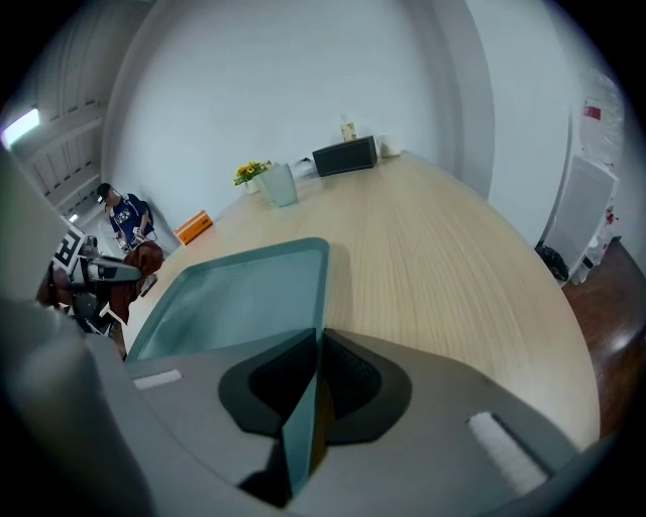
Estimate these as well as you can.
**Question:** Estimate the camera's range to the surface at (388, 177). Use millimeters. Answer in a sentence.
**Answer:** Relative to the camera, the surface at (388, 177) sits at a depth of 340 mm.

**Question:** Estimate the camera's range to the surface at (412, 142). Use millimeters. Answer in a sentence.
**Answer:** Relative to the camera, the surface at (412, 142) sits at a depth of 580 mm.

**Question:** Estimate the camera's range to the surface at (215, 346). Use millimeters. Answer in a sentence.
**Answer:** Relative to the camera, the surface at (215, 346) sits at a depth of 131 mm.

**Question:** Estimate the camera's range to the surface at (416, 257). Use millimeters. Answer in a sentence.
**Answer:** Relative to the camera, the surface at (416, 257) sits at a depth of 139 mm.

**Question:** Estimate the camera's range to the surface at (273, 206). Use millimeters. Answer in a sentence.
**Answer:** Relative to the camera, the surface at (273, 206) sits at a depth of 427 mm.

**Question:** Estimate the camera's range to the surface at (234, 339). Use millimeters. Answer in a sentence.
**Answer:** Relative to the camera, the surface at (234, 339) sits at a depth of 133 mm.

